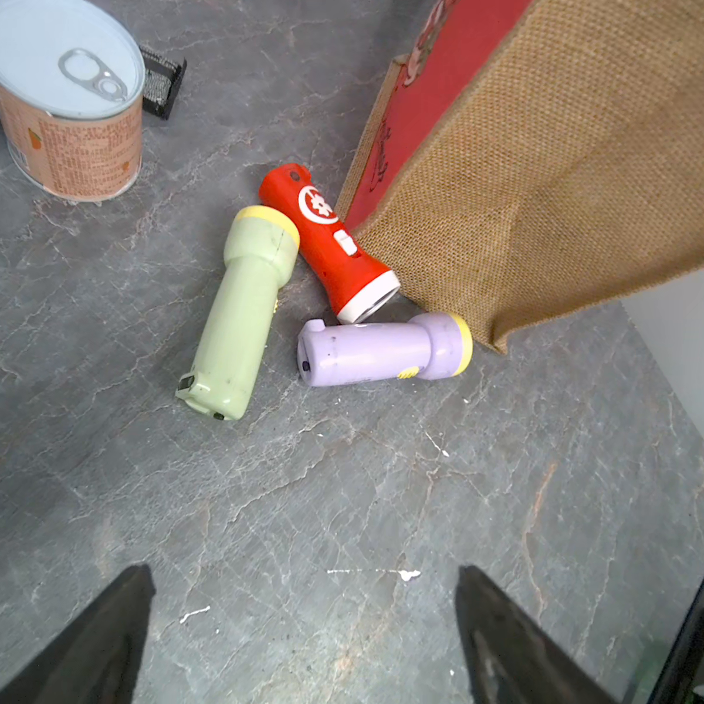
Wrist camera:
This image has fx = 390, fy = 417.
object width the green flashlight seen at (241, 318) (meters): 0.035
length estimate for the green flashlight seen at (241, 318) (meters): 0.121
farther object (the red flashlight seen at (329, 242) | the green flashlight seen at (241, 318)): red flashlight
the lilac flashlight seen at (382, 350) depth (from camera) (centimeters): 25.6
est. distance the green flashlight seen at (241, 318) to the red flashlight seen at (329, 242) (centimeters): 8.6
